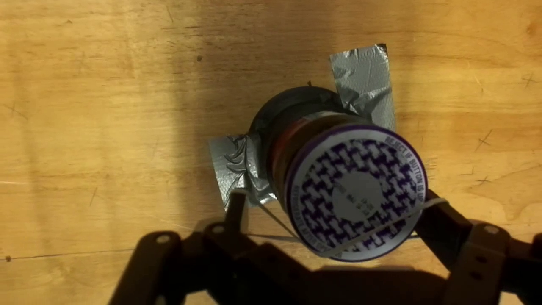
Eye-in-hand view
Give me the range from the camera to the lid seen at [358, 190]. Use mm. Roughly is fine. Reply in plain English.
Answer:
142 mm from the camera.
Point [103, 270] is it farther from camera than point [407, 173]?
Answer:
yes
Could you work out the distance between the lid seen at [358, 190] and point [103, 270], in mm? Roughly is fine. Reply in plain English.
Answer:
Estimated: 256 mm.
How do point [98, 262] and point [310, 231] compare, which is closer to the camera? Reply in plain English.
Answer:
Point [310, 231] is closest.
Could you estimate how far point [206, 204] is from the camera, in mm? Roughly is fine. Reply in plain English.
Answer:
Somewhere near 279 mm.
